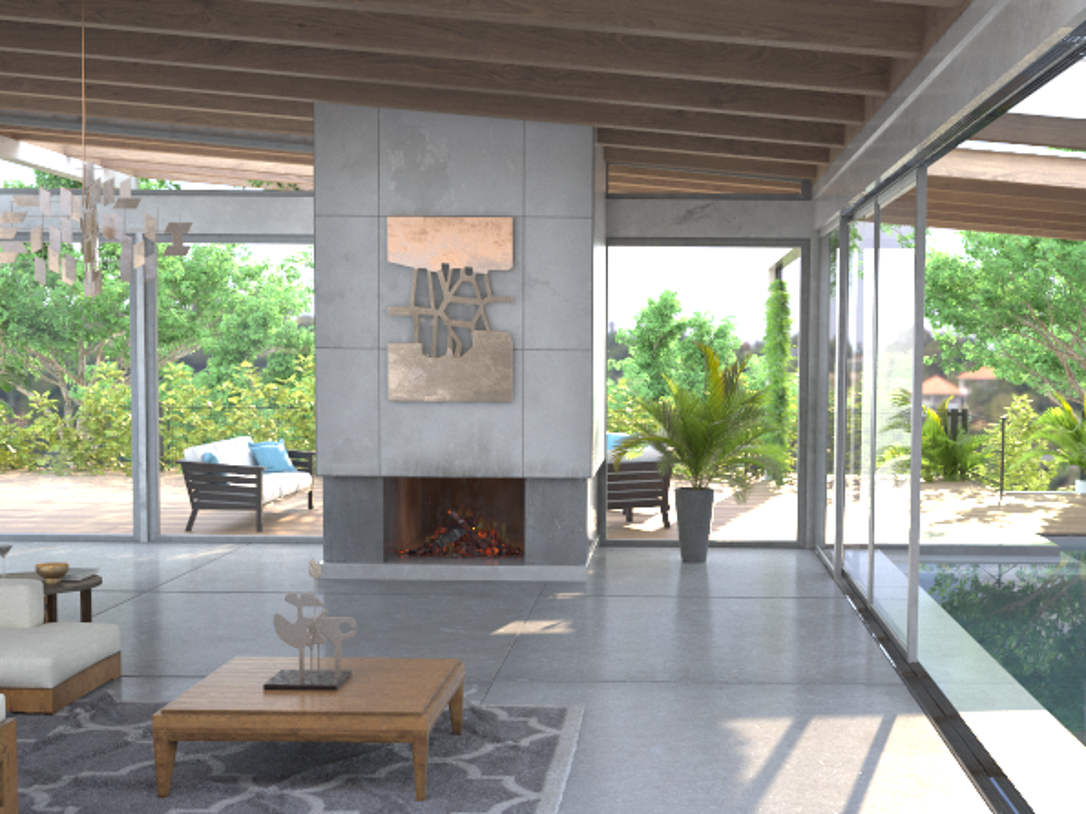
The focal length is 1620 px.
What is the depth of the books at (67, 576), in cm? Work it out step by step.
Edge pixels: (38, 574), (99, 574)
True size ≈ 34.2 cm
Size in pixels = 99 - 38 = 61 px
Depth = focal length * true size / size in pixels = 1620 * 34.2 / 61 = 908.3 cm
